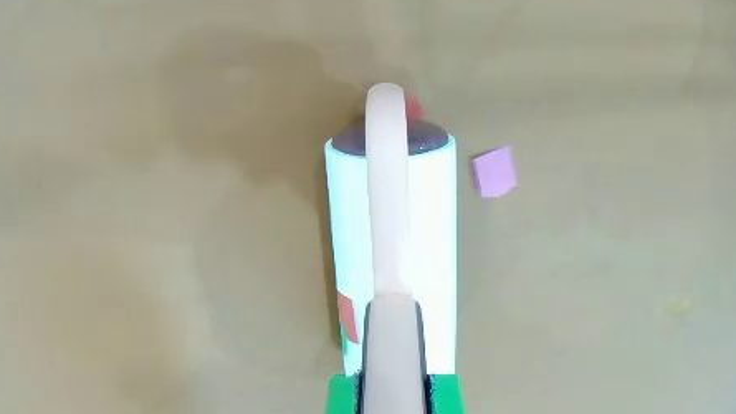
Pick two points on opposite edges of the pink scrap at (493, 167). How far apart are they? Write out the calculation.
Actual size: about 2.0 cm
Endpoints: (490, 151), (498, 195)
Size in the image = sqrt((498 - 490)^2 + (195 - 151)^2) = 45 px
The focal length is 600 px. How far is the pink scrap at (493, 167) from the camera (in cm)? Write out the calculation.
Distance = focal length * actual size / size in the image = 600 * 2.0 / 45 = 26.7 cm
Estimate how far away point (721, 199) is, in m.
0.33
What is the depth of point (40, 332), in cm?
20.2
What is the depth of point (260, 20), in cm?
19.8
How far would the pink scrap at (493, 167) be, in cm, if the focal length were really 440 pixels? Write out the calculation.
Distance = focal length * actual size / size in the image = 440 * 2.0 / 45 = 19.6 cm
